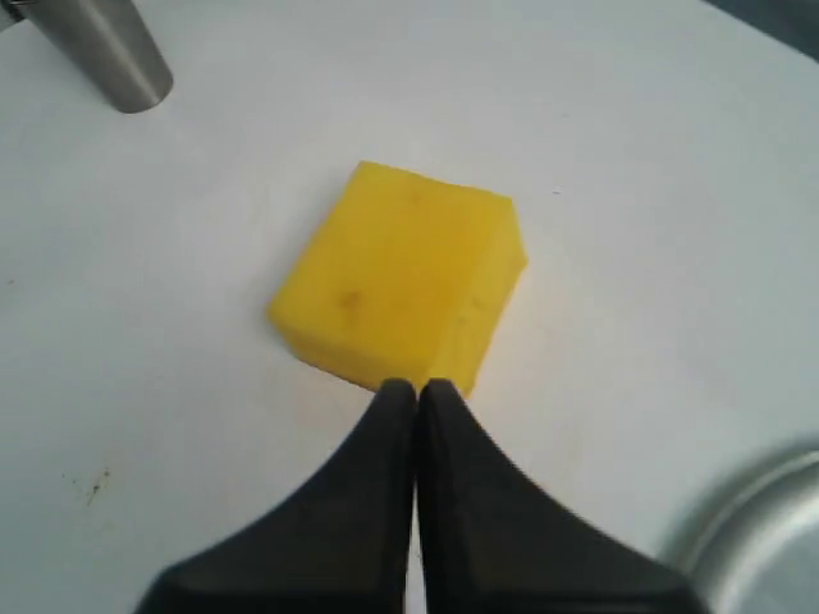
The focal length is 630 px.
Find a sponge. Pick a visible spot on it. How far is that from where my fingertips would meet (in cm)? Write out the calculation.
Where the fingertips would meet: pixel (416, 458), depth ≈ 12.0 cm
Sponge: pixel (397, 276), depth ≈ 33.5 cm
Forward = object depth - fingertip depth = 33.5 - 12.0 = 21.5 cm
Right of the fingertips ≈ -0.7 cm
Down from the fingertips ≈ -3.6 cm
Distance = √(forward² + right² + down²) = √(21.5² + (-0.7)² + (-3.6)²) = 21.8 cm
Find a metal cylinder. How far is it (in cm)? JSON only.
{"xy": [110, 50], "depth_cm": 49.9}
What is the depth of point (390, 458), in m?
0.087
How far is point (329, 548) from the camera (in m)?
0.063
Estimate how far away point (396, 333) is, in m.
0.316
